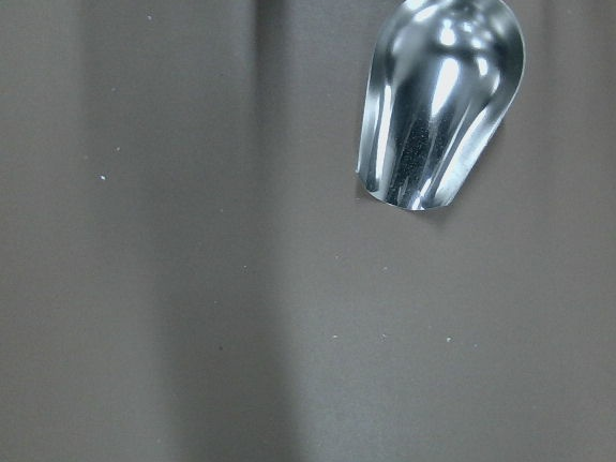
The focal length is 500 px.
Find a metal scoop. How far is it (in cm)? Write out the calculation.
Location: (446, 72)
Opposite edges: (371, 70), (511, 100)
Size in the image = √((511 − 371)² + (100 − 70)²) = 143 px
Physical size ≈ 9.5 cm
Distance = focal length × physical size / size in the image = 500 × 9.5 / 143 = 33.2 cm
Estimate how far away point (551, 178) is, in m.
0.36
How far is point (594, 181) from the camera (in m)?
0.36
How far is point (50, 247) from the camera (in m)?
0.35
